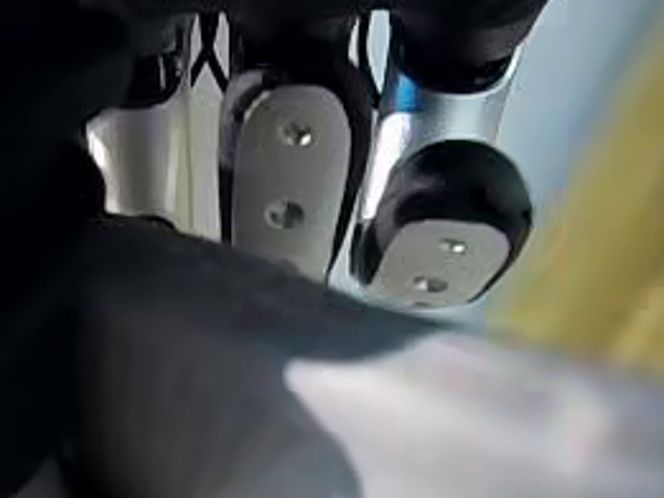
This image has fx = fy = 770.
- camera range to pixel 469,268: 12.5 centimeters.
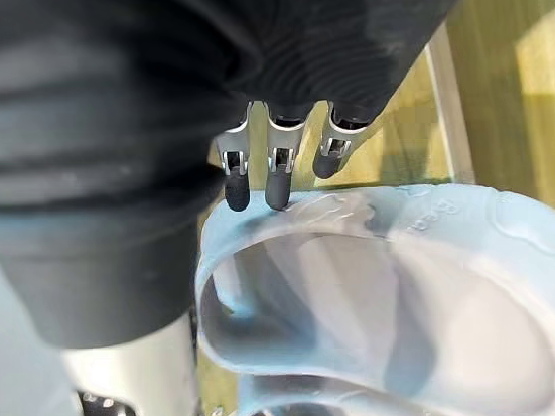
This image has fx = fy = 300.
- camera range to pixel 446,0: 5.3 centimeters.
